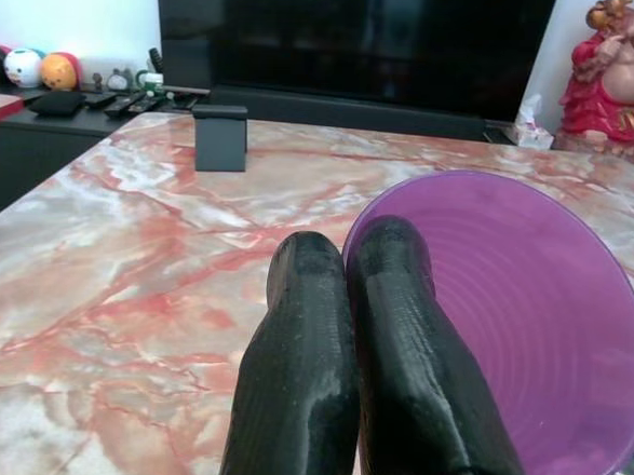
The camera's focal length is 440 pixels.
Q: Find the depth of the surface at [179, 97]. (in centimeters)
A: 132.3
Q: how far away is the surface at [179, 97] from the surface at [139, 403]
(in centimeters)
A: 122.5
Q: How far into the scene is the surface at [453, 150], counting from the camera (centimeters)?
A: 74.5
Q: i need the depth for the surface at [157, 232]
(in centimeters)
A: 43.0
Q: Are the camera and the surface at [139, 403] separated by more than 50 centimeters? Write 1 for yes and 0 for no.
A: 0
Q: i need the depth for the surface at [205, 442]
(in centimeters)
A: 24.8
